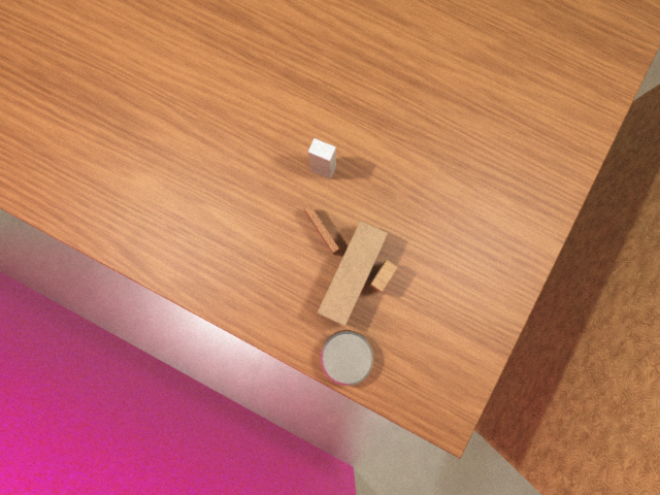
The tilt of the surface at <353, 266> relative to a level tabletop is 0 deg.
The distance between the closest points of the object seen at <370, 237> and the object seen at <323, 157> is 3.7 inches.
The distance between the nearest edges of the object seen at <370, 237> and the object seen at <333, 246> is 0.5 inches.
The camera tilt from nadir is 6 deg.
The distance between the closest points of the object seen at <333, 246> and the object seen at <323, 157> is 2.4 inches.
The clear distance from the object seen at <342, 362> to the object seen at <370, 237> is 0.4 inches.
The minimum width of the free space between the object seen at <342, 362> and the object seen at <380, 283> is 3.0 inches.
